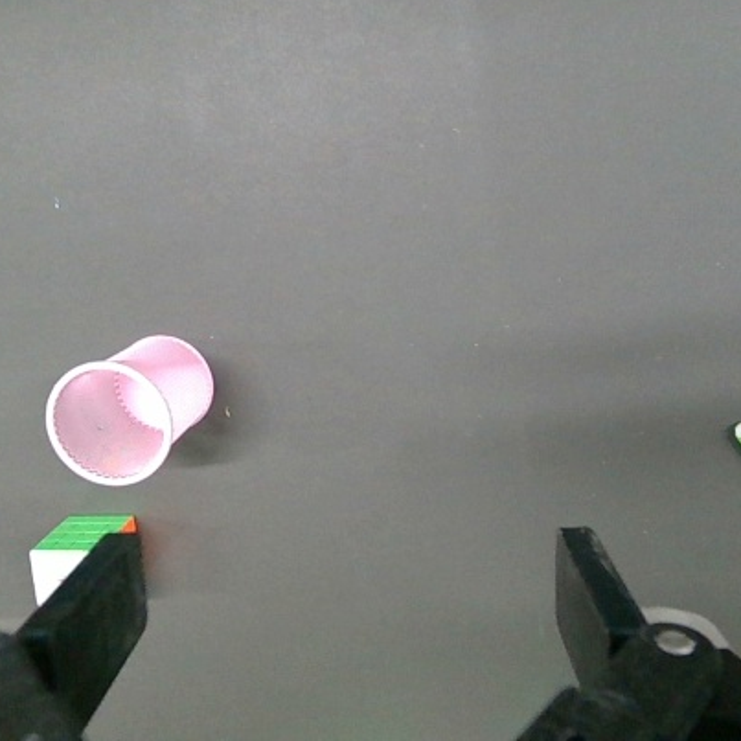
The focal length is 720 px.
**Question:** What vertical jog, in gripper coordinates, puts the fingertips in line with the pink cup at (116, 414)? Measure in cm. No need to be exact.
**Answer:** 5 cm down

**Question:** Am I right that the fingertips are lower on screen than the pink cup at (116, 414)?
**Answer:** yes

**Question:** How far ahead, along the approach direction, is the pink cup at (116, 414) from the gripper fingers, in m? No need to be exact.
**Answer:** 0.38 m

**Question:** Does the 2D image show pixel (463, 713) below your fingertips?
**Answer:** yes

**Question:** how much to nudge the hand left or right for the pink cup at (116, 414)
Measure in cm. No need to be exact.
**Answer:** 21 cm to the left

